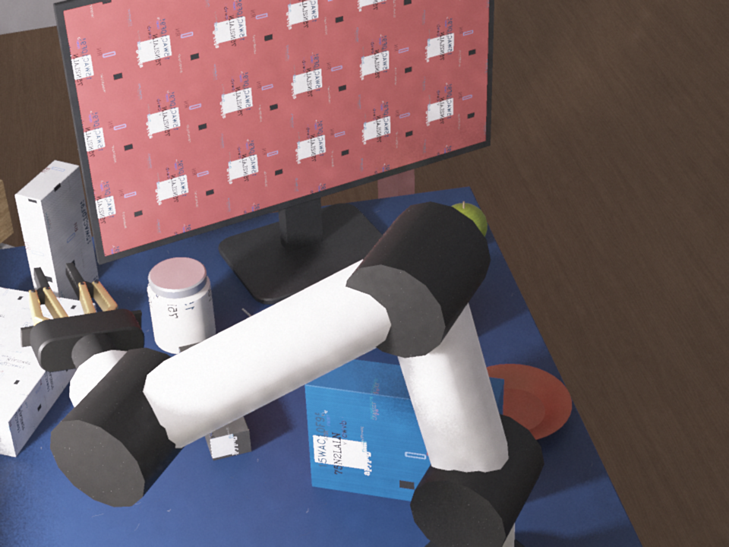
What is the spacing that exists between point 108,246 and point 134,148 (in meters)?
0.142

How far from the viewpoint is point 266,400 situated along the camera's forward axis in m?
1.285

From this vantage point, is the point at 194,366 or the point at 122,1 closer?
the point at 194,366

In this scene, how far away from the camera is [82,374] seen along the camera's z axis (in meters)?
1.321

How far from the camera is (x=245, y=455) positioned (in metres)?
1.693

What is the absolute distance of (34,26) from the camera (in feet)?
14.019

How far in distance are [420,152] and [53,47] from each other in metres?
2.430

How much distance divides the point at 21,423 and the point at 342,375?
41.5cm

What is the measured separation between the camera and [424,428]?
4.451 ft

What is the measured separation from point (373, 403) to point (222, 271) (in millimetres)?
513

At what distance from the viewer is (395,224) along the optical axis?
130.3 centimetres

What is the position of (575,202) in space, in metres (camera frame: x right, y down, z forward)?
(0.511, -0.171, 3.436)

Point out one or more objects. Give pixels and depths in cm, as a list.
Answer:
- jar (181, 303): 179.4 cm

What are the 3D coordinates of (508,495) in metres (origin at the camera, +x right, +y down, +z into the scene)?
(0.138, 0.213, 1.366)

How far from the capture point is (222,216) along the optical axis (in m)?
1.911

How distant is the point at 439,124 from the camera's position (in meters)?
2.003

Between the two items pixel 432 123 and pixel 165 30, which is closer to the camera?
pixel 165 30

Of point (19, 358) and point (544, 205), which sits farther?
point (544, 205)
